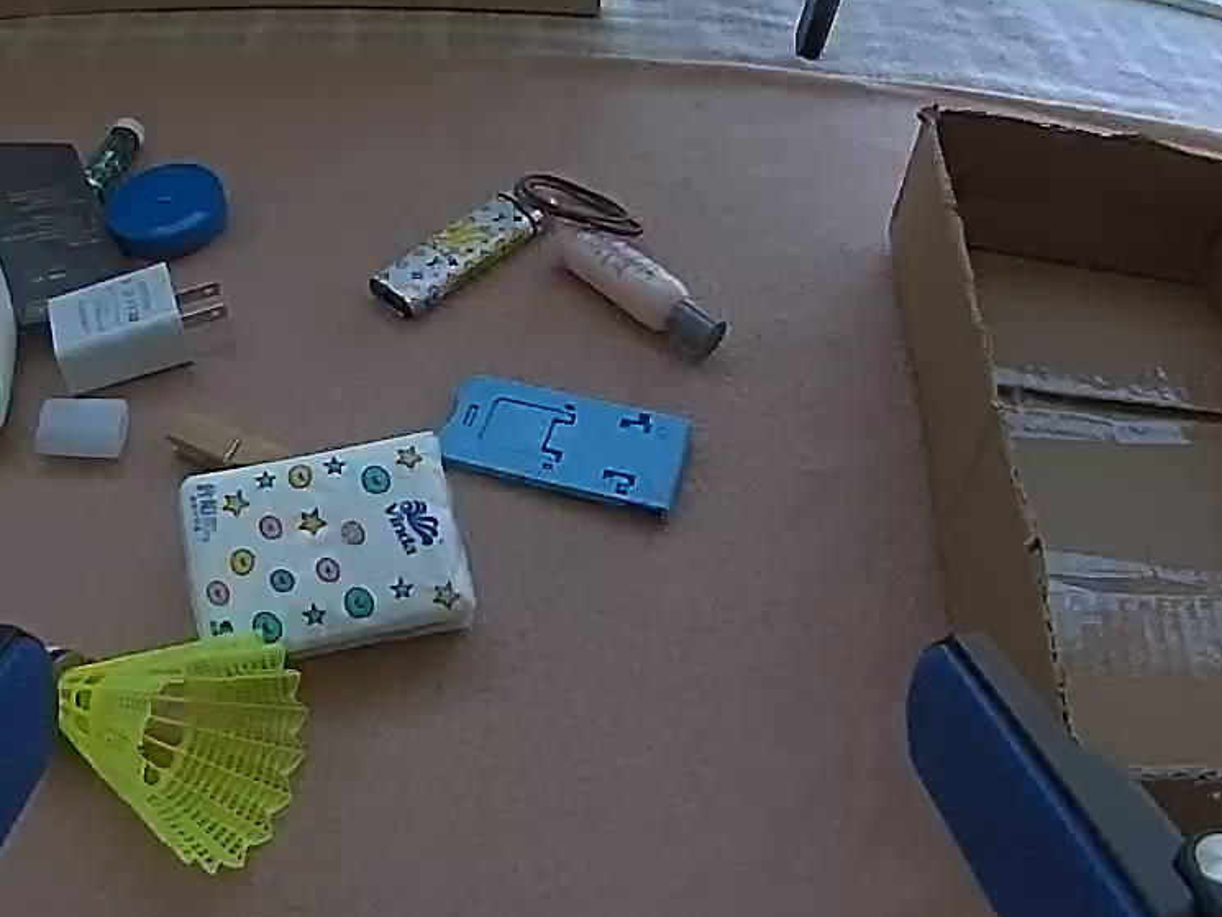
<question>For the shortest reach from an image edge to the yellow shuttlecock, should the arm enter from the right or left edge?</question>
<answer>left</answer>
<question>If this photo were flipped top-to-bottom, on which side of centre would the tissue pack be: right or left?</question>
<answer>left</answer>
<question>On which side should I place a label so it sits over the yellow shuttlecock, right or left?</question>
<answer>left</answer>
